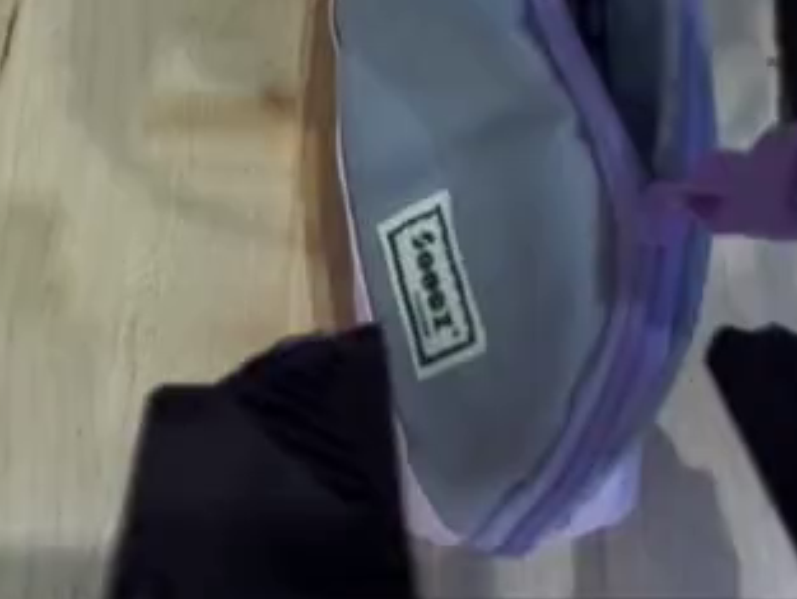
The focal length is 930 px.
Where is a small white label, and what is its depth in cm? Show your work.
Location: (416, 233)
Opposite edges: (411, 204), (452, 365)
Size in pixels = √((452 - 411)² + (365 - 204)²) = 166 px
Physical size ≈ 4.0 cm
Distance = focal length × physical size / size in pixels = 930 × 4.0 / 166 = 22.4 cm
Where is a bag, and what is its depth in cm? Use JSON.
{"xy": [518, 121], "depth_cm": 19.8}
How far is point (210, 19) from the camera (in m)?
0.298
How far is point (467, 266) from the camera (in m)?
0.207
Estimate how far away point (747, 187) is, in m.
0.144
